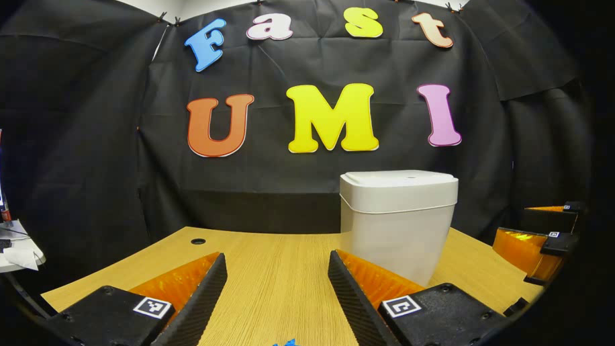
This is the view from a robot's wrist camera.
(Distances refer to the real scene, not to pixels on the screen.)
est. distance the spot at <125, 81> to the spot at <432, 208> = 45.4 inches.
the spot at <325, 242> depth estimate = 25.9 inches.
true distance the spot at <316, 283> to the spot at <127, 207> = 31.7 inches.
